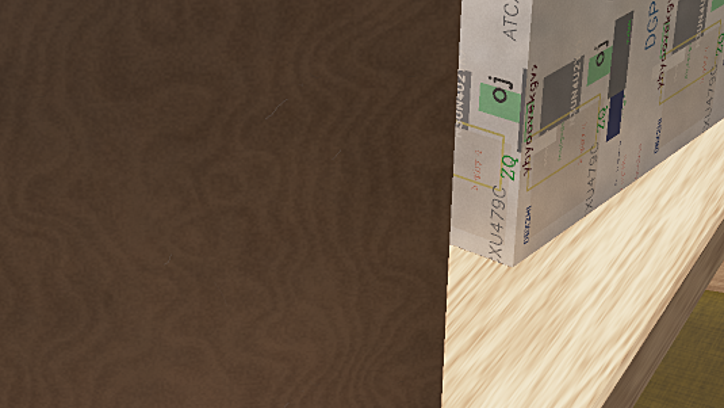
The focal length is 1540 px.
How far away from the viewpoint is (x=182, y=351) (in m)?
0.42

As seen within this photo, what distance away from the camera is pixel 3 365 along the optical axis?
41.7cm

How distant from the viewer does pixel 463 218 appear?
0.60 m

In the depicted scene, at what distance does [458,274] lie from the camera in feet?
1.94

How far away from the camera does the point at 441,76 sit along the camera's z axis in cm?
39.8

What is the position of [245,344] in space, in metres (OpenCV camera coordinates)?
(-0.032, 0.039, 0.426)

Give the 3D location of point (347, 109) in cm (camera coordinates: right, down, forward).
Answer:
(-0.4, -2.4, 39.8)

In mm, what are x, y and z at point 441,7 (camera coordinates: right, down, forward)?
(20, -49, 389)

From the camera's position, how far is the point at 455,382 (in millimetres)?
527

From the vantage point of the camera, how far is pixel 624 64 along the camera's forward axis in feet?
2.04

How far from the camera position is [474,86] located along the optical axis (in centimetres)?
57.5

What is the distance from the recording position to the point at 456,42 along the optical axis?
394 mm
